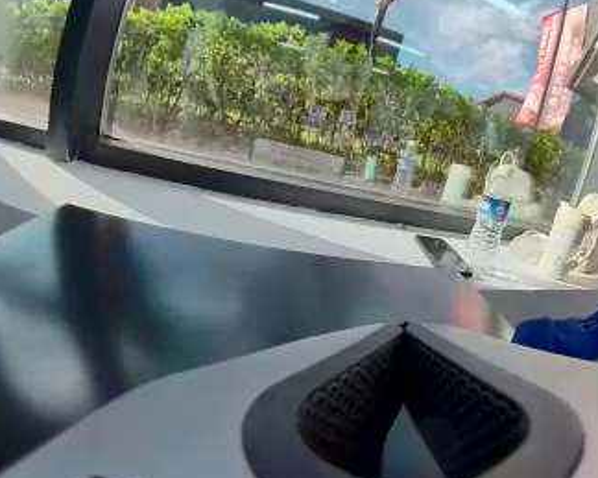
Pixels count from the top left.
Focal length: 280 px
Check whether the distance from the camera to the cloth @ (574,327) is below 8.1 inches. yes
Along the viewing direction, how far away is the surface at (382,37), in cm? It's 59.1 centimeters away.
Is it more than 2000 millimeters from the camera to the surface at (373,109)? no
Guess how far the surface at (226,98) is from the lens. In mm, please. Roughly 687 millimeters.
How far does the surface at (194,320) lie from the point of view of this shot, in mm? About 178 millimeters from the camera.
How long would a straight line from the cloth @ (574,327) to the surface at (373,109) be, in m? That's roughly 0.699 meters.
